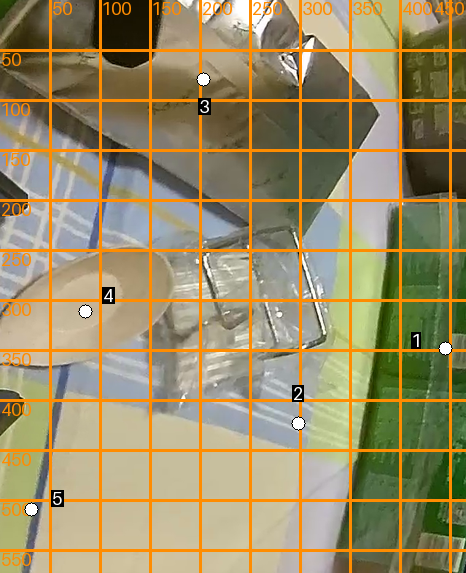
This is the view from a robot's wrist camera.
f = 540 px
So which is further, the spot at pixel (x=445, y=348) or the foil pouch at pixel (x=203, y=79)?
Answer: spot at pixel (x=445, y=348)
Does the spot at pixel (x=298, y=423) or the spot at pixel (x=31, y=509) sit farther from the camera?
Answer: spot at pixel (x=298, y=423)
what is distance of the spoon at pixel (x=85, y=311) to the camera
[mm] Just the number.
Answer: 174
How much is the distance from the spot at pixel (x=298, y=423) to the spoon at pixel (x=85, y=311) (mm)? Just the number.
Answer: 164
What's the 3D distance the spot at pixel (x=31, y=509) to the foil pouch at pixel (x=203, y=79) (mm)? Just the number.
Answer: 153
